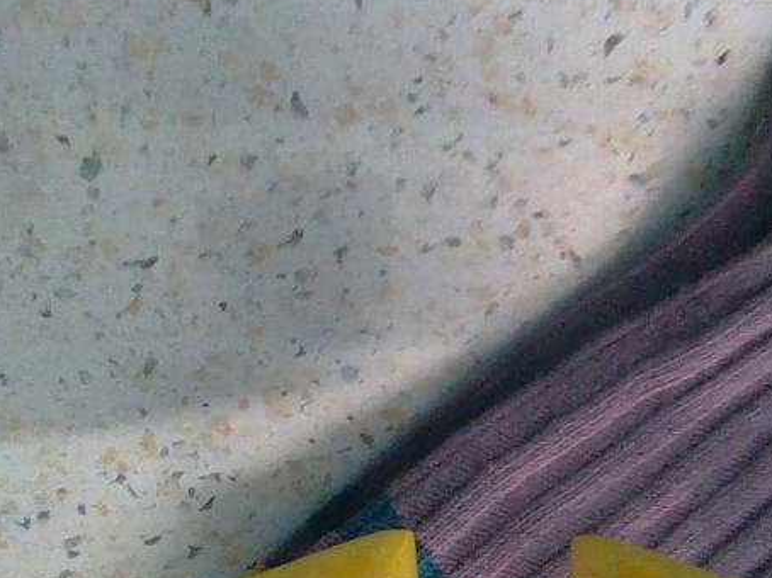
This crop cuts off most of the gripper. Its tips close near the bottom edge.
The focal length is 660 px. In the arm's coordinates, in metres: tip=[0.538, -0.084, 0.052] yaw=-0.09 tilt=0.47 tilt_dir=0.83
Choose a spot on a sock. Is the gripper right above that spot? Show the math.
Sock: at (730, 419)
Where the gripper would land: (457, 514)
Error right in the picture: about 0.053 m
Error up in the picture: about 0.013 m
Picture right, in the arm's axes = (cos(yaw), sin(yaw)) = (cos(-0.09), sin(-0.09)) = (0.996, -0.090)
Picture up, in the arm's axes = (-sin(yaw), cos(yaw)) = (0.090, 0.996)
Move = error right * picture right + error up * picture up = 0.053 * (0.996, -0.090) + 0.013 * (0.090, 0.996) = (0.054, 0.008) m
New position = tip + move = (0.538, -0.084) + (0.054, 0.008) = (0.592, -0.076) m
Length of the move = sqrt(0.054^2 + 0.008^2) = 0.055 m
Lined up (within 0.02 m)? 0.055 >= 0.02, so no
